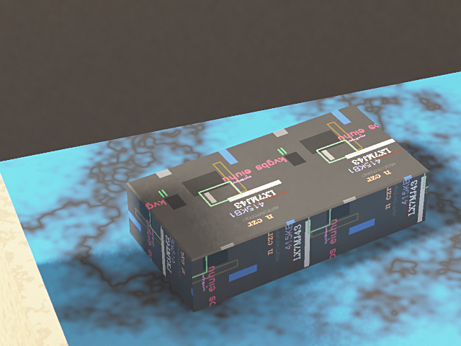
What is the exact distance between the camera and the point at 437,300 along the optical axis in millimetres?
637

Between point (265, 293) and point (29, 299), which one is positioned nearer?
point (29, 299)

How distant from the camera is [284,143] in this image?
683 mm

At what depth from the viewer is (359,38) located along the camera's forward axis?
1060mm

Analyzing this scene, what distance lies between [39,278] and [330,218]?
0.678 ft

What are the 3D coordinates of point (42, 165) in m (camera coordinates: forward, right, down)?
(0.726, -0.101, -0.004)

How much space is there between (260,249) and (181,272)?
1.51 inches

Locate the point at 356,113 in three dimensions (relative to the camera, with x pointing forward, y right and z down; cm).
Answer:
(70.3, 6.5, -3.1)

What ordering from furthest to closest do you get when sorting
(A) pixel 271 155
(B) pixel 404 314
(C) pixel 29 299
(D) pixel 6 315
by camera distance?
(A) pixel 271 155 > (B) pixel 404 314 > (D) pixel 6 315 > (C) pixel 29 299

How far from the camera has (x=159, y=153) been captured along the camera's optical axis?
0.733 meters

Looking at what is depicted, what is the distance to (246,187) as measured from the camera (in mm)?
655

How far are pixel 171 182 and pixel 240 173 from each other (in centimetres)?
3.4

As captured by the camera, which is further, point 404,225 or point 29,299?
point 404,225

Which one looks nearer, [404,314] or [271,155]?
[404,314]

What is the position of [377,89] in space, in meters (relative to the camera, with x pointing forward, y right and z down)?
(0.779, 0.085, -0.048)

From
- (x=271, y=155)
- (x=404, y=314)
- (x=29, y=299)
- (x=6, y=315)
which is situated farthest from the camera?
(x=271, y=155)

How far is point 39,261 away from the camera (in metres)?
0.664

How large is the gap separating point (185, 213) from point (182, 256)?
2.6cm

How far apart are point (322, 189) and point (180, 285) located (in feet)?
0.271

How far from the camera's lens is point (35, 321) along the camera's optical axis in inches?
17.96

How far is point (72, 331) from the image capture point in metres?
0.624

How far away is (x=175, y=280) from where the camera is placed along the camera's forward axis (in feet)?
2.102

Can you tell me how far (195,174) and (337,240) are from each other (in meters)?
0.076
